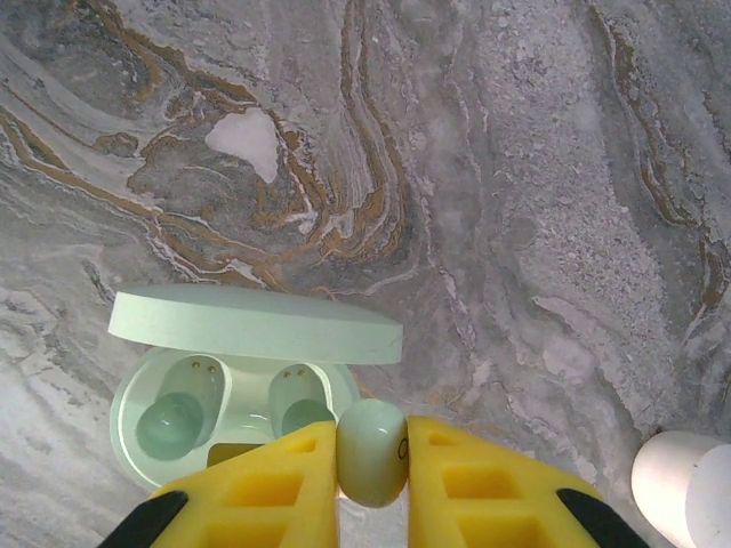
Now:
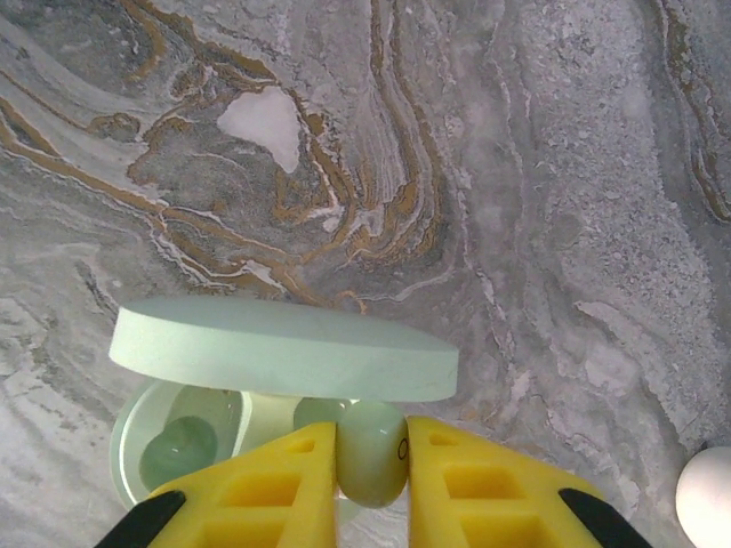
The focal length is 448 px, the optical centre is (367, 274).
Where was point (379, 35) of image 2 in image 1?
[349, 62]
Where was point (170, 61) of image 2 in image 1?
[164, 87]
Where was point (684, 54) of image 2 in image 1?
[632, 73]
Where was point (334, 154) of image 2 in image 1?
[308, 166]
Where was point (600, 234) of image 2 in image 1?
[555, 236]
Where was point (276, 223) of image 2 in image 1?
[257, 226]
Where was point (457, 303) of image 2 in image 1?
[421, 297]
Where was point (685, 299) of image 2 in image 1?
[638, 295]
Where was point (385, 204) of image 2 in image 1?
[354, 210]
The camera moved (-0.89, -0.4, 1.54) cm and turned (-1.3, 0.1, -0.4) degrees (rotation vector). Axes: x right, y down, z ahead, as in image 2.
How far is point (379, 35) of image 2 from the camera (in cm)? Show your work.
Same point in image 1: (349, 62)
Lens distortion: small
Without the rotation = (349, 62) rotated by (1.3, -0.1, 0.4) degrees = (350, 49)
Disparity in x = 350 − 379 = -29 px
Pixels from centre = 350 − 367 = -17 px
Depth = (focal length × move right − pixels from centre × move ahead) ÷ disparity = (448 × (-0.89) − (-17) × 1.54) ÷ (-29) = (-398.72 − (-26.18)) ÷ (-29) = -372.54 ÷ (-29) = 12.8 cm
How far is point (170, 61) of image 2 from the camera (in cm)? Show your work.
Same point in image 1: (164, 87)
Lens distortion: small
Without the rotation = (164, 87) rotated by (1.3, -0.1, 0.4) degrees = (162, 73)
Disparity in y = 73 − 61 = 12 px
Pixels from centre = 73 − 274 = -201 px
Depth = (focal length × move down − pixels from centre × move ahead) ÷ disparity = (448 × (-0.4) − (-201) × 1.54) ÷ 12 = (-179.2 − (-309.54)) ÷ 12 = 130.34 ÷ 12 = 10.9 cm
